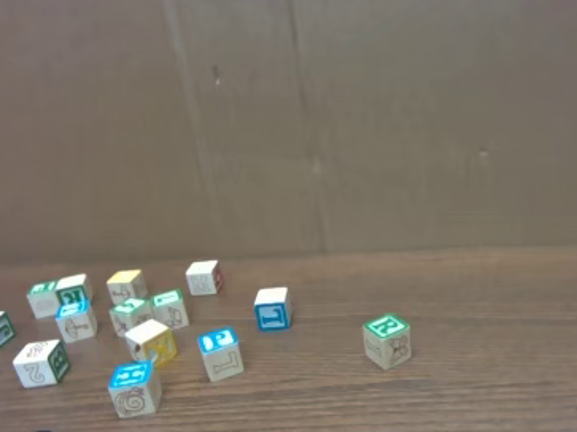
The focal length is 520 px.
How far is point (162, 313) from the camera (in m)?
0.51
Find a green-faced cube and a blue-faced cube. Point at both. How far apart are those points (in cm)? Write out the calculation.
Green-faced cube: pixel (387, 331), depth ~ 41.7 cm
Blue-faced cube: pixel (135, 388), depth ~ 39.2 cm
Gap in the image plane ~ 19.8 cm
Depth gap = 41.7 - 39.2 = 2.5 cm
Straight-line distance = sqrt(gap in the image plane**2 + depth gap**2) = sqrt(19.8**2 + 2.5**2) = 20.0 cm
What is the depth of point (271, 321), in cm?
49.4
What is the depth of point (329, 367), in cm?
43.5
